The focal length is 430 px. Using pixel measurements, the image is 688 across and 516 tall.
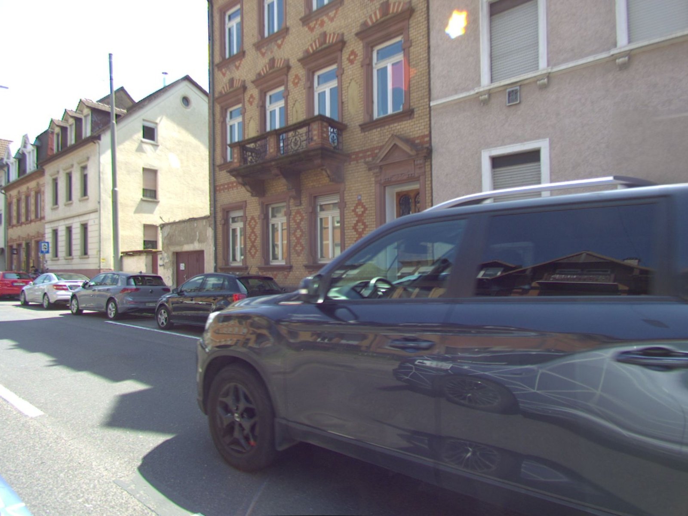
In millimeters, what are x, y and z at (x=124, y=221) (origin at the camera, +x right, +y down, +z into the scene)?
(-12309, -1994, 23347)

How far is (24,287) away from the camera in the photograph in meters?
17.4

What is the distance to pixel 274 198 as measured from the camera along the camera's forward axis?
13670 millimetres

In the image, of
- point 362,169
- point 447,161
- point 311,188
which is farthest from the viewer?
point 311,188

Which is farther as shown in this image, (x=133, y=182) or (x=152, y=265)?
(x=133, y=182)

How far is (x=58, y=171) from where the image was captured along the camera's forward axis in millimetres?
26166

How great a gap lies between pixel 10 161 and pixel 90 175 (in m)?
15.8

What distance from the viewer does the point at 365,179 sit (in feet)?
37.8

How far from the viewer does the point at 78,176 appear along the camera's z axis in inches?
953

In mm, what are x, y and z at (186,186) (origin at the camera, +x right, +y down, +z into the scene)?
(-9936, -4372, 26480)

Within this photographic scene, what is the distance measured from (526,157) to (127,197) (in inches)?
849

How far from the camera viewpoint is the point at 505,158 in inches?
369

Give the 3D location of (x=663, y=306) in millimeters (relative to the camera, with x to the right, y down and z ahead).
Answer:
(1188, 176, 1667)

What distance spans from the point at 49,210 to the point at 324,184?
78.9 ft

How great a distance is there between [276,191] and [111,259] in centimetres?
1405

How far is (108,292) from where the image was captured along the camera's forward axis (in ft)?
41.0

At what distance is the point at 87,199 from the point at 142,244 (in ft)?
12.2

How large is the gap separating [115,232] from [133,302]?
1281 centimetres

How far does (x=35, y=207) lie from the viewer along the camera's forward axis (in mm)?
28892

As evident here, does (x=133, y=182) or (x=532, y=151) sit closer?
(x=532, y=151)

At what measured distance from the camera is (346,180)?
11921 millimetres

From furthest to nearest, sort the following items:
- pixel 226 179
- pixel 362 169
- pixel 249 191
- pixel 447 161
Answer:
1. pixel 226 179
2. pixel 249 191
3. pixel 362 169
4. pixel 447 161

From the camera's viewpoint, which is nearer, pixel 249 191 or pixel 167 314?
pixel 167 314
